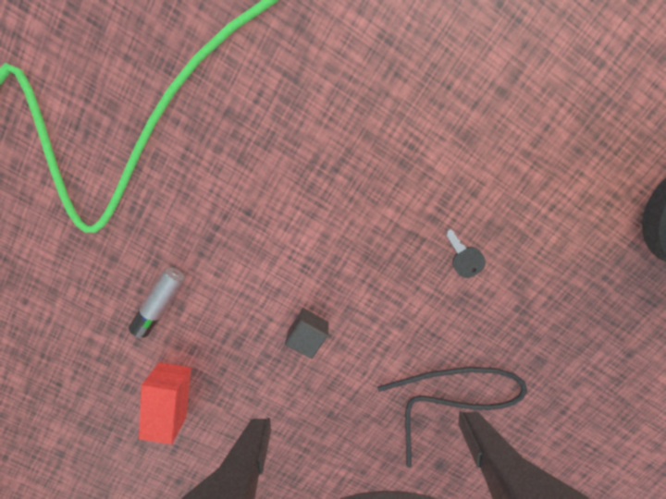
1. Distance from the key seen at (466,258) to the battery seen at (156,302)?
Close to 26.0 cm.
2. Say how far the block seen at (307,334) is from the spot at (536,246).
Around 20.5 cm, point to point.
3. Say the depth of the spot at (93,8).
Maybe 26.1 cm.
